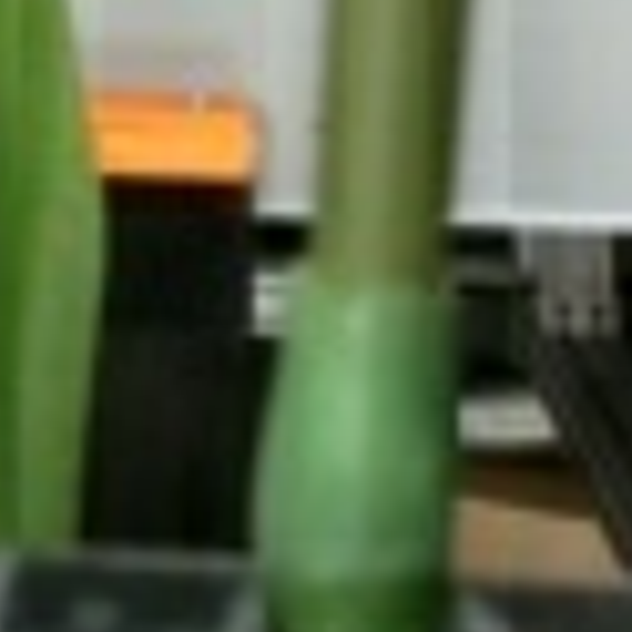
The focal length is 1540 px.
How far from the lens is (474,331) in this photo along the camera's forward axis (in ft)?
4.064

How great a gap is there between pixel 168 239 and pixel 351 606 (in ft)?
0.878

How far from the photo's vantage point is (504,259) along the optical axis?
128.3 cm

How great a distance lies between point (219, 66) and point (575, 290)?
0.816 m

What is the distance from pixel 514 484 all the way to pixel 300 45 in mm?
940

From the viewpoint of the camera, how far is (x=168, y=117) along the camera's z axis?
0.324m

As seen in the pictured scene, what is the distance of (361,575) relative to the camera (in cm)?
6.7

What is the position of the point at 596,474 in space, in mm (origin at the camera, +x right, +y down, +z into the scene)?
(158, 89, 871)

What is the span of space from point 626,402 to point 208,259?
0.655 m

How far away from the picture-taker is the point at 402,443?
68mm

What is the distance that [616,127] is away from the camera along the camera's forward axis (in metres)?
0.344

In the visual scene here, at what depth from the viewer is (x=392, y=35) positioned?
68 mm

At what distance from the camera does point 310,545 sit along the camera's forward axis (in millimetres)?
68

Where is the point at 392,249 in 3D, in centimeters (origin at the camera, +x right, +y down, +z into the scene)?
(0.3, -0.3, 6.8)

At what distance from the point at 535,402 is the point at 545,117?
890 mm

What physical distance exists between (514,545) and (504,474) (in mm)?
80

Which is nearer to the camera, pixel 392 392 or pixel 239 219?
pixel 392 392

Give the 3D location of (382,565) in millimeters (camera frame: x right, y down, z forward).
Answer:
(3, 11, 67)

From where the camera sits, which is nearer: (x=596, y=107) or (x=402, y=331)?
(x=402, y=331)

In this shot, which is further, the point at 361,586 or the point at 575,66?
the point at 575,66

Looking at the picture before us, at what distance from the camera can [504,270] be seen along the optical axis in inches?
49.46
